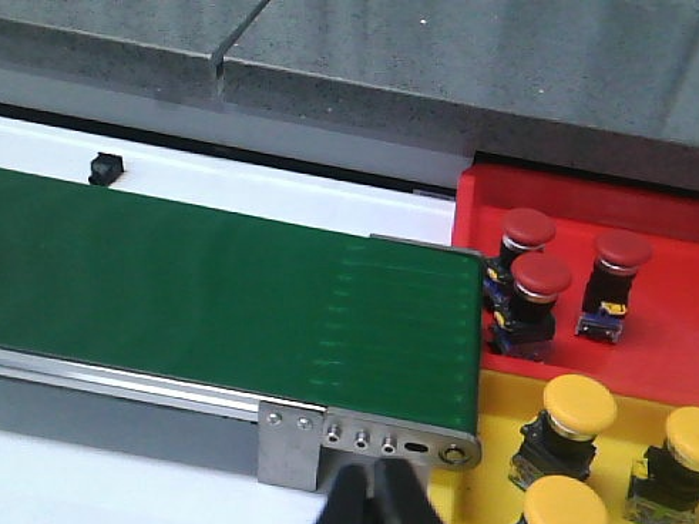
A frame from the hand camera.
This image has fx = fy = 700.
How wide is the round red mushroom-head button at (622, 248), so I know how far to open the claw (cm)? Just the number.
3.5
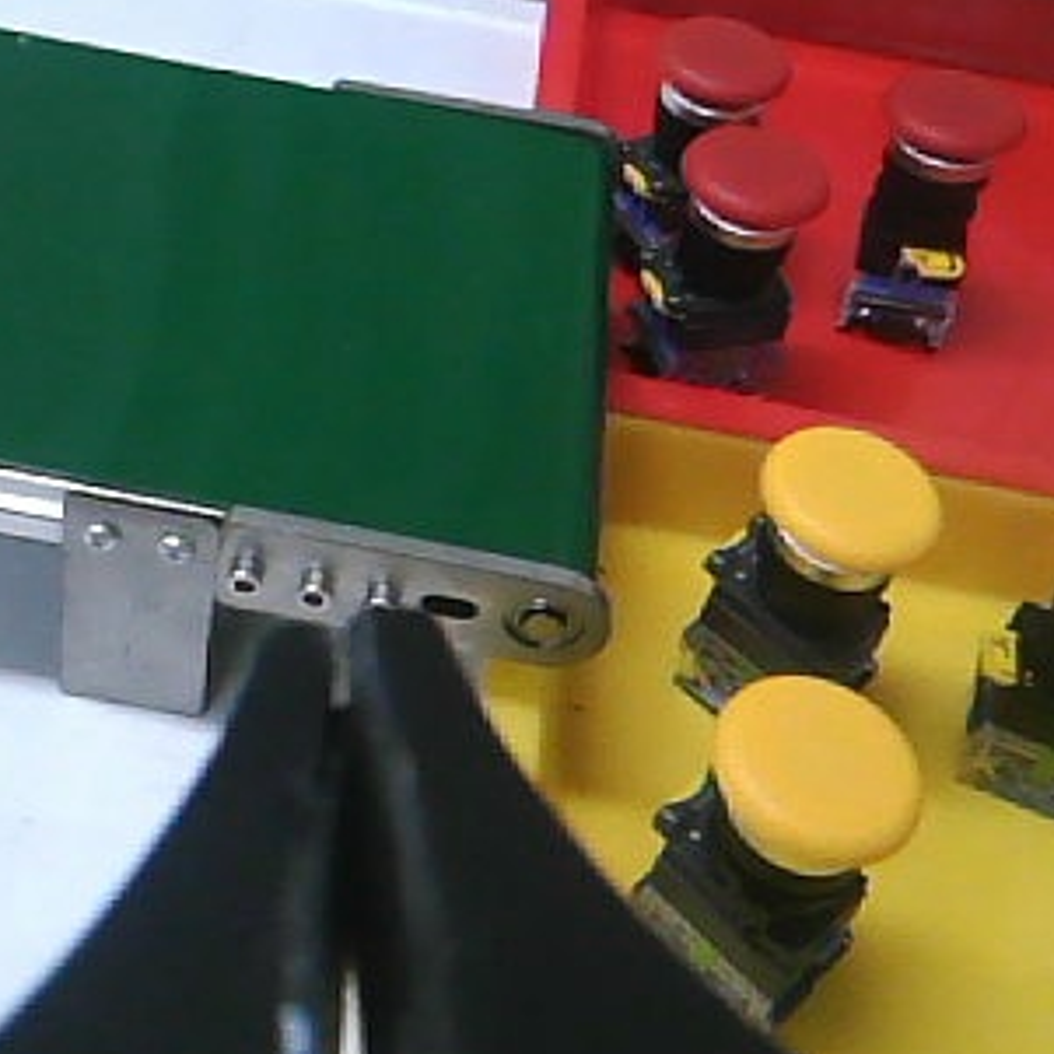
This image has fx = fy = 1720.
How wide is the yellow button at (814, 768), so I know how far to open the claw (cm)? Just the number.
3.6
